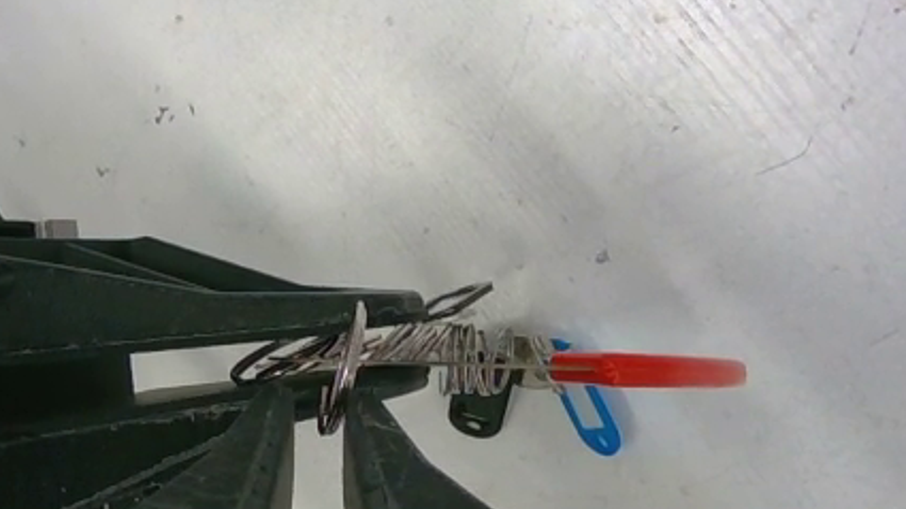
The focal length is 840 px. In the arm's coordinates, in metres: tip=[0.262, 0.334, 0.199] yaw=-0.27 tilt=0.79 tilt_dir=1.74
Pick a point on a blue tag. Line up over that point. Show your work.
Blue tag: at (602, 439)
Where the gripper would land: (376, 365)
Gap right in the picture ~ 0.034 m
Gap up in the picture ~ -0.064 m
Picture right, in the arm's axes = (cos(yaw), sin(yaw)) = (cos(-0.27), sin(-0.27)) = (0.964, -0.267)
Picture up, in the arm's axes = (-sin(yaw), cos(yaw)) = (0.267, 0.964)
Move = gap right * picture right + gap up * picture up = 0.034 * (0.964, -0.267) + (-0.064) * (0.267, 0.964) = (0.016, -0.071) m
Target = tip + move = (0.262, 0.334) + (0.016, -0.071) = (0.278, 0.263) m
Length of the move = sqrt(0.016**2 + (-0.071)**2) = 0.073 m
Lined up to begin with (within 0.02 m)? 0.073 >= 0.02, so no
